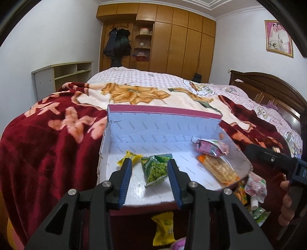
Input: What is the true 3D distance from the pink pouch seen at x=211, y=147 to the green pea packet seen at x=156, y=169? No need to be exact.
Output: Somewhere around 126 mm.
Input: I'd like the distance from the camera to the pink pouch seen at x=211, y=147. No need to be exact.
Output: Depth: 213 mm.
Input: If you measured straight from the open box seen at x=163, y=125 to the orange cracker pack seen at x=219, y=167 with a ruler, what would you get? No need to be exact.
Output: I get 150 mm.
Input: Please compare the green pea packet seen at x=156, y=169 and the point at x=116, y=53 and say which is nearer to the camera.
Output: It's the green pea packet seen at x=156, y=169.
